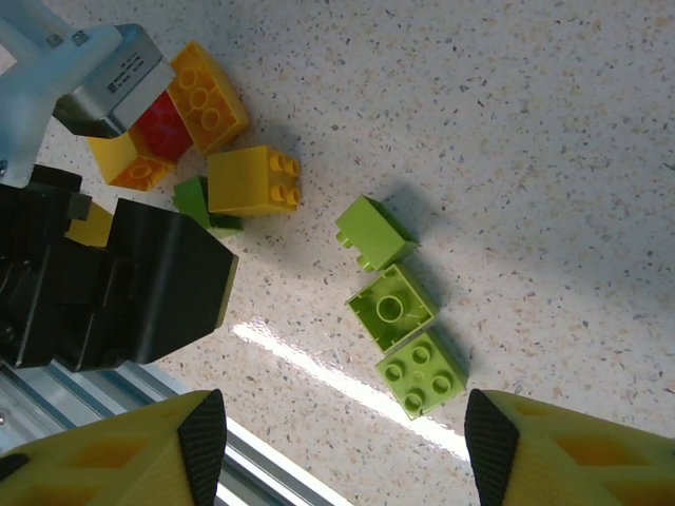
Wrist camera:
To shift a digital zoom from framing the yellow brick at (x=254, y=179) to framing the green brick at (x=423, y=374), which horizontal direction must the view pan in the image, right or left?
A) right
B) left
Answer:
A)
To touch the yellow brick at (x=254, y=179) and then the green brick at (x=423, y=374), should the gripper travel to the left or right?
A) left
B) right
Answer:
B)
